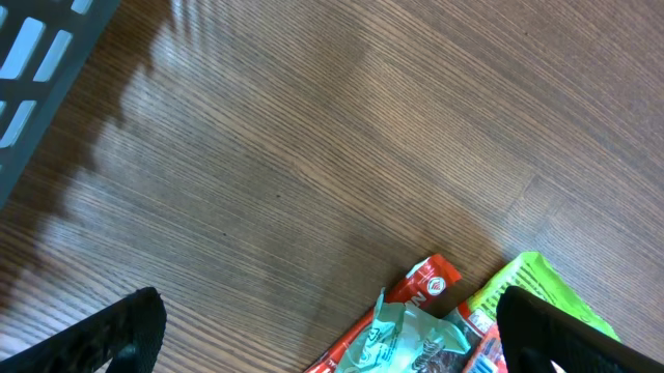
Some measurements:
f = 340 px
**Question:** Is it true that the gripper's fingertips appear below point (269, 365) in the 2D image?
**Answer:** no

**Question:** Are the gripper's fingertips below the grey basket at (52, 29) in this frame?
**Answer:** yes

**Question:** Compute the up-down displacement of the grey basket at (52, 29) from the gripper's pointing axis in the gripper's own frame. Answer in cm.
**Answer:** up 7cm

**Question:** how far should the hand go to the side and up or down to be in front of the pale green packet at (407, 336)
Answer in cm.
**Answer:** right 5cm; down 11cm

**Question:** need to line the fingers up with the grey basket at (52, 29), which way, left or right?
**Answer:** left

